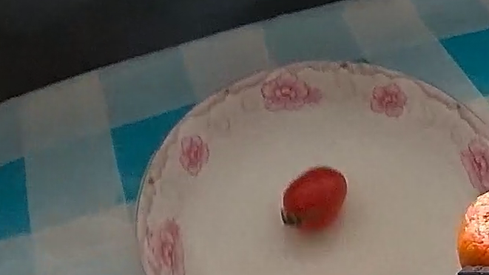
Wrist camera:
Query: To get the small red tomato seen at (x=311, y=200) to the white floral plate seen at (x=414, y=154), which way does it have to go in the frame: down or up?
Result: up
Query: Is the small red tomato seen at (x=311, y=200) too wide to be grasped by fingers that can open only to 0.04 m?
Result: no
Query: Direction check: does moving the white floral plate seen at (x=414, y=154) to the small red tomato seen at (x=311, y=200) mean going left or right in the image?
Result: left
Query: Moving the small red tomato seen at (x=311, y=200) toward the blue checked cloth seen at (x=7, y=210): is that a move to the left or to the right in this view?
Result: left
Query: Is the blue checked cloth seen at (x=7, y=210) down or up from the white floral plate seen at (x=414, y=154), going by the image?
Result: down
